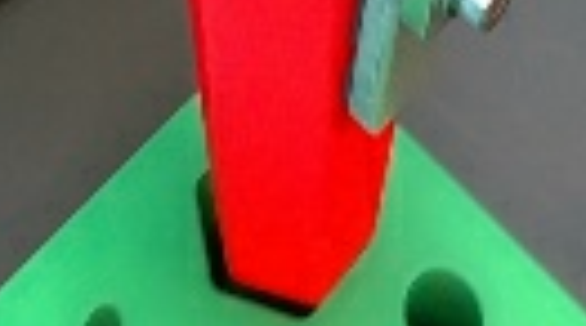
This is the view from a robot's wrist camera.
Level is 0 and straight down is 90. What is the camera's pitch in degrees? 57°
